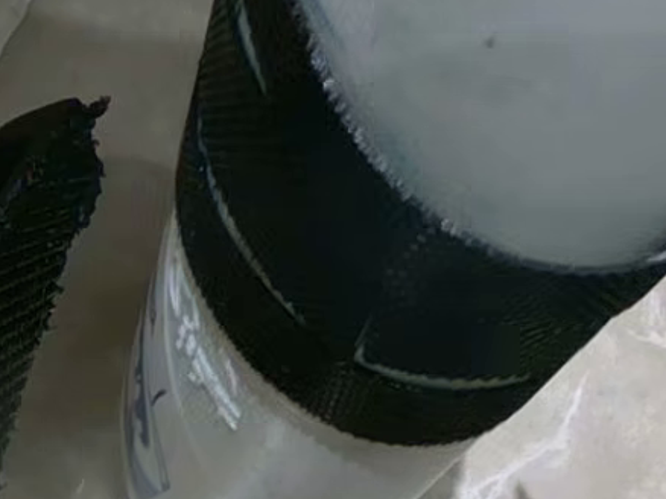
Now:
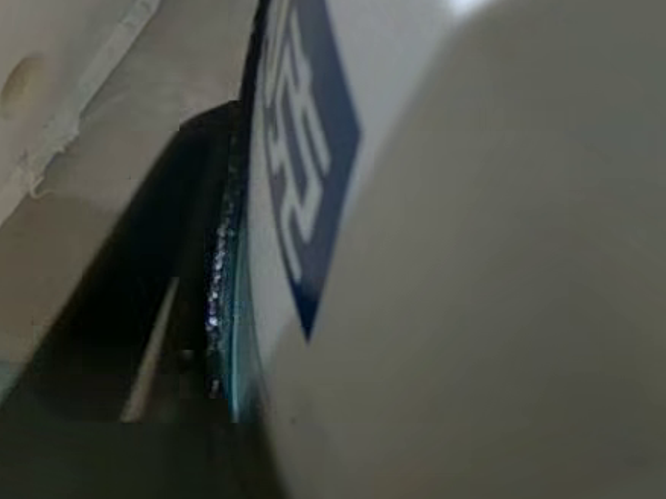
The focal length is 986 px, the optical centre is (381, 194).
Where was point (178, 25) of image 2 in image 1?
[25, 66]
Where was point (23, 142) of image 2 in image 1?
out of view
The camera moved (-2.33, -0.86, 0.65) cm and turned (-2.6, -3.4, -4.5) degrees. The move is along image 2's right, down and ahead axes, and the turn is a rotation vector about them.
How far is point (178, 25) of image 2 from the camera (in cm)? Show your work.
Same point in image 1: (25, 66)
Lens distortion: small
Without the rotation = (25, 66) rotated by (2.6, 3.4, 4.5) degrees = (100, -2)
Shift in x = 100 − 178 = -78 px
Pixels from centre = 100 − 381 = -281 px
Depth = (focal length × move right − pixels from centre × move ahead) / shift = (986 × (-2.33) − (-281) × 0.65) / (-78) = (-2297.38 − (-182.65)) / (-78) = -2114.73 / (-78) = 27.1 cm
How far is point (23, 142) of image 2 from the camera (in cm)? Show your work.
Same point in image 1: out of view, so can't triangulate
Estimated depth ≈ 22.8 cm
